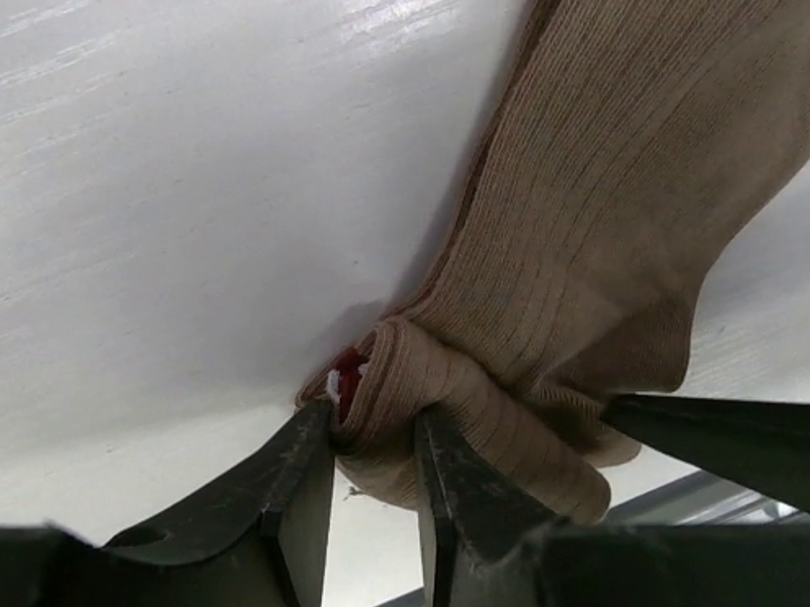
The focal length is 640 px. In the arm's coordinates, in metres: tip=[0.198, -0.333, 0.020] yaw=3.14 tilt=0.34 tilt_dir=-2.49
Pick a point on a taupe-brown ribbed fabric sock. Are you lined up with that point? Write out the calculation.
Taupe-brown ribbed fabric sock: at (685, 70)
Where the gripper would land: (373, 411)
Error right in the image: about 0.065 m
Error up in the image: about 0.070 m
Image right, in the arm's axes = (cos(yaw), sin(yaw)) = (cos(3.14), sin(3.14)) = (-1.000, 0.002)
Image up, in the arm's axes = (-sin(yaw), cos(yaw)) = (-0.002, -1.000)
Move = error right * image right + error up * image up = 0.065 * (-1.000, 0.002) + 0.070 * (-0.002, -1.000) = (-0.065, -0.070) m
New position = tip + move = (0.198, -0.333) + (-0.065, -0.070) = (0.133, -0.403) m
Length of the move = sqrt((-0.065)^2 + (-0.070)^2) = 0.096 m
Lined up (within 0.02 m)? 0.096 >= 0.02, so no
